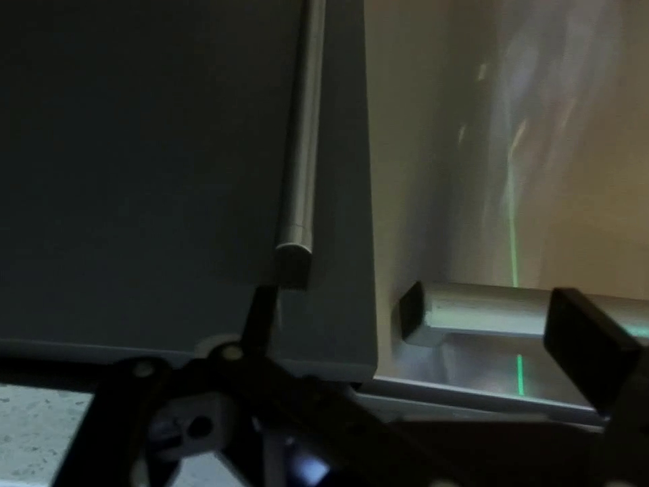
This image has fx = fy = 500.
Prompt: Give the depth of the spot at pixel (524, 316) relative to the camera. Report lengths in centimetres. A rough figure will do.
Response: About 26 cm.

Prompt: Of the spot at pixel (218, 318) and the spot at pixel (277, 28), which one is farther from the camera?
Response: The spot at pixel (277, 28).

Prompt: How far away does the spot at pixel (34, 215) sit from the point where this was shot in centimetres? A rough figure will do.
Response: About 23 cm.

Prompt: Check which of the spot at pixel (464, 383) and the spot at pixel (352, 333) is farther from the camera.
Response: The spot at pixel (464, 383).

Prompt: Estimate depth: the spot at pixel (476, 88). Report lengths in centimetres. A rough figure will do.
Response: About 46 cm.

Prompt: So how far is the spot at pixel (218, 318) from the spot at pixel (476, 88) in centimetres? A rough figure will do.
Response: About 35 cm.

